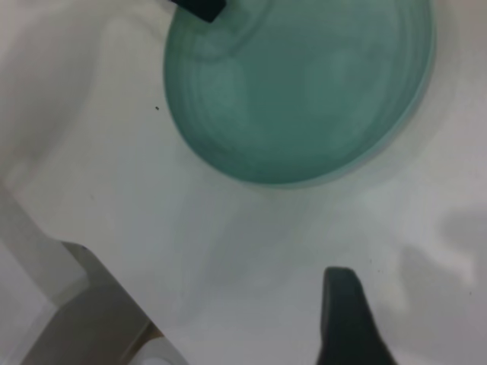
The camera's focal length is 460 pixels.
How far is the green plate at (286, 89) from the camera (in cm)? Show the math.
Real size ≈ 18.6 cm
Opposite edges: (166, 92), (421, 92)
Size in the image = 421 - 166 = 255 px
Depth = focal length × real size / size in the image = 460 × 18.6 / 255 = 33.6 cm
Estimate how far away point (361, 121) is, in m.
0.32
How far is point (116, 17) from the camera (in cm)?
42.8
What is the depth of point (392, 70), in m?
0.31
